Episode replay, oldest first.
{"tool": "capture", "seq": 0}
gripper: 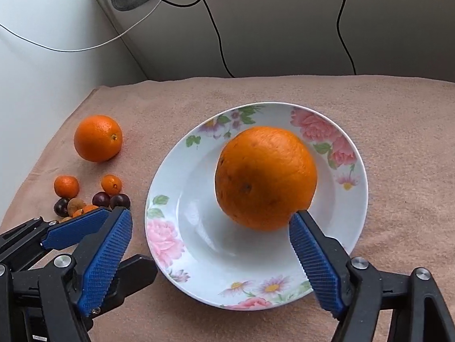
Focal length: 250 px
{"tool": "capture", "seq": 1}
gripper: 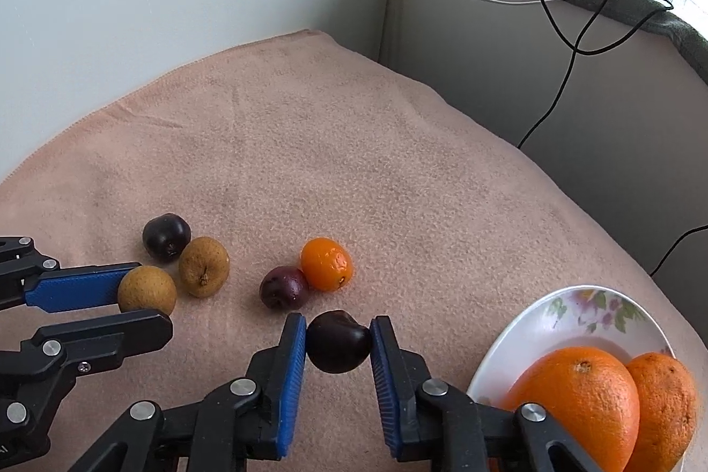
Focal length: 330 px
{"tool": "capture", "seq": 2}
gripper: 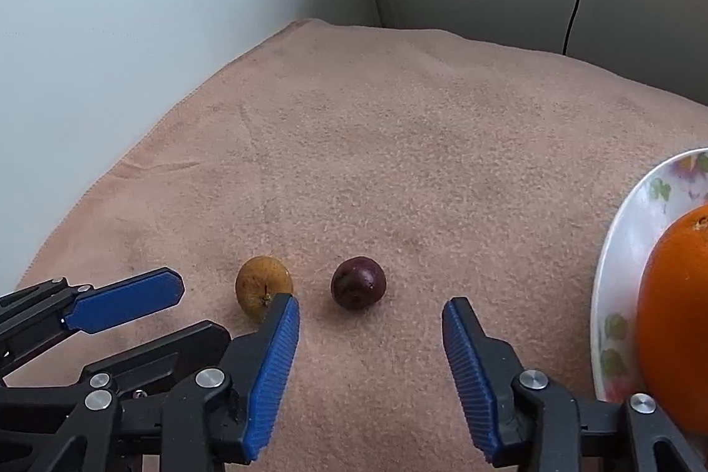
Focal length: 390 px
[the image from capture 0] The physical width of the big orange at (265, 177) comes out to 6.9 centimetres.
